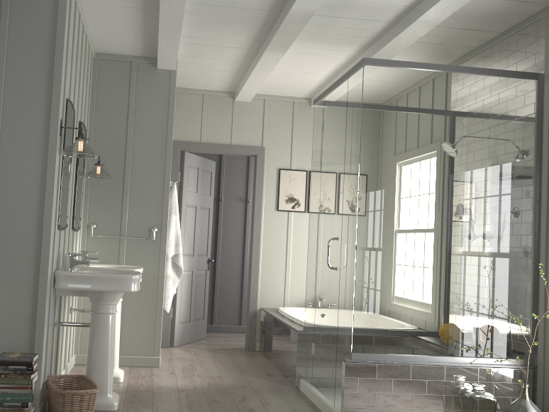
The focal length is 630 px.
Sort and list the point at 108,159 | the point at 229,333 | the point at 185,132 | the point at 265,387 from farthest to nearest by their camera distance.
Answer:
the point at 229,333 → the point at 185,132 → the point at 108,159 → the point at 265,387

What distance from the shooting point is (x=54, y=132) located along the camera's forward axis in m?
3.73

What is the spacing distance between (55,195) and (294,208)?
3.42 m

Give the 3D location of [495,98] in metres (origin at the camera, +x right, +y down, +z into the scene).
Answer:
(1.43, -0.70, 4.23)

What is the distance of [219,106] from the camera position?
6780mm

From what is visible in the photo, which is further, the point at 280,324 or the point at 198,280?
the point at 198,280

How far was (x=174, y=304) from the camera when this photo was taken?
6621mm

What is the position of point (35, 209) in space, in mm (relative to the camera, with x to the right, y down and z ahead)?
(-1449, 22, 3701)

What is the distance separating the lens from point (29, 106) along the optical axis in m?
3.73

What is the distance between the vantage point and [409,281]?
4.05 metres

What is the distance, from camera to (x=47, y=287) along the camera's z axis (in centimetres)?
369

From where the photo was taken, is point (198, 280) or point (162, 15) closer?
point (162, 15)

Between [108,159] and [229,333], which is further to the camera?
[229,333]

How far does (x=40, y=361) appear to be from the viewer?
365 cm

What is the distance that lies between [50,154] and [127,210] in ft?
6.00

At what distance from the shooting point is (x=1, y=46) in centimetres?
370

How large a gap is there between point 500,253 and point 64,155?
2863mm

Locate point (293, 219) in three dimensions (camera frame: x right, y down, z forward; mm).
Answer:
(200, 147, 6875)

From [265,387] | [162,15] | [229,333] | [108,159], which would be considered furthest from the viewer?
[229,333]

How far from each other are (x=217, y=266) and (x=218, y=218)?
61cm

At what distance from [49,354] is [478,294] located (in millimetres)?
2790

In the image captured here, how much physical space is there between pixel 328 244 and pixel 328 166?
2.17 feet

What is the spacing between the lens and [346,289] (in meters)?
4.12
